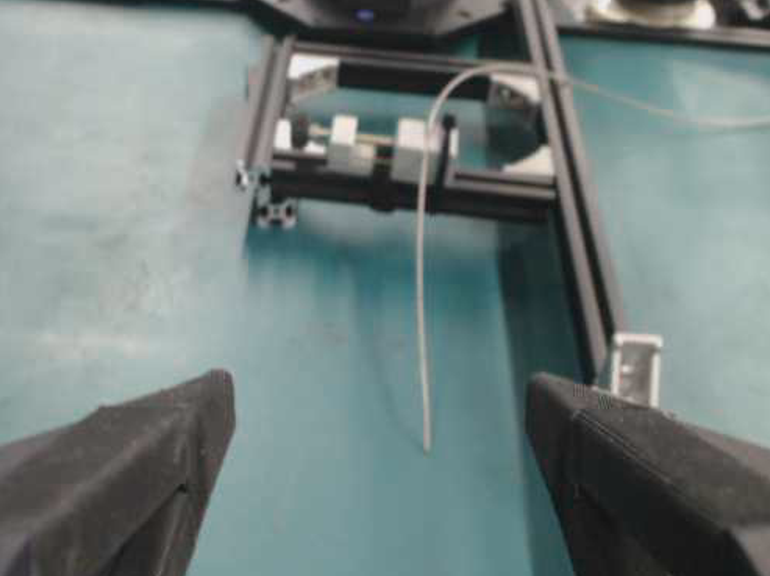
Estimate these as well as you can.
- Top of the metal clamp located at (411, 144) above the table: 5.2 cm
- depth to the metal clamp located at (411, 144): 51.3 cm
